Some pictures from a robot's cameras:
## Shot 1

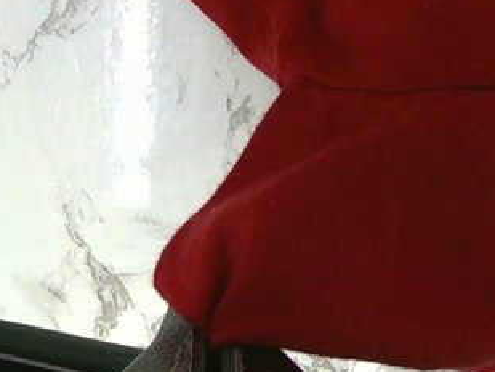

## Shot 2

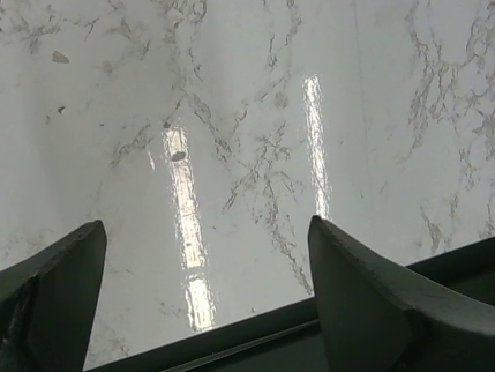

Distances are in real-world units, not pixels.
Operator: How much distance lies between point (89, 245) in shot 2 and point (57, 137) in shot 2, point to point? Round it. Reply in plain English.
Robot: A string stretched from point (89, 245) in shot 2 to point (57, 137) in shot 2 would measure 18 cm.
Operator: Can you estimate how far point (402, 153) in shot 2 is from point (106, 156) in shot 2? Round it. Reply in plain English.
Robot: Taking depth into account, point (106, 156) in shot 2 and point (402, 153) in shot 2 are 26 cm apart.
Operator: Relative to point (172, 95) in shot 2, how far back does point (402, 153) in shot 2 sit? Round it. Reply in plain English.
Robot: The depth of point (402, 153) in shot 2 exceeds that of point (172, 95) in shot 2 by 10 cm.
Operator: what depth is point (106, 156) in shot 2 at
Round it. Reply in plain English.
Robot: The picture puts point (106, 156) in shot 2 at a depth of 30 cm.
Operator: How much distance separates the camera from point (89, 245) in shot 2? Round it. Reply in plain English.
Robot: The range from the camera to point (89, 245) in shot 2 is 13 cm.
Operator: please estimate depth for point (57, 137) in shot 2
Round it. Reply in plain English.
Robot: The picture puts point (57, 137) in shot 2 at a depth of 29 cm.
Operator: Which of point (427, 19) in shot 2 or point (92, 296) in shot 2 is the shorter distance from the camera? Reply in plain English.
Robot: For point (427, 19) in shot 2 versus point (92, 296) in shot 2, closer to the camera is point (92, 296) in shot 2.
